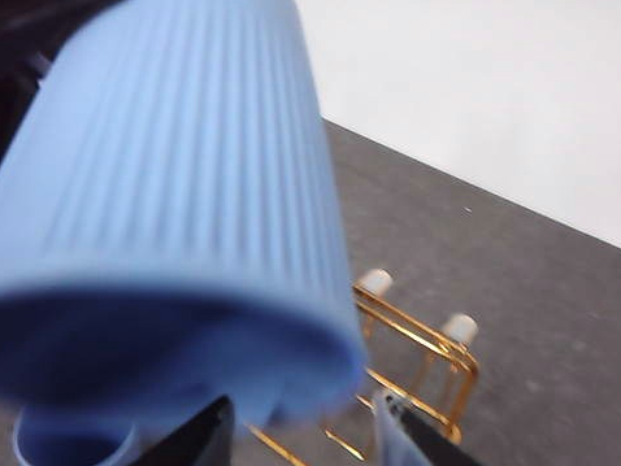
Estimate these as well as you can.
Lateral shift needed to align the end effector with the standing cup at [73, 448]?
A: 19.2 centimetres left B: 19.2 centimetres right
A: 19.2 centimetres left
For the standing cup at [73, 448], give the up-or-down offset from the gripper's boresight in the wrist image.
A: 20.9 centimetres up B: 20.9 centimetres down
B: 20.9 centimetres down
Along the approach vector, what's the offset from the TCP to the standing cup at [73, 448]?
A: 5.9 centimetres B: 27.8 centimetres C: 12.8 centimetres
B: 27.8 centimetres
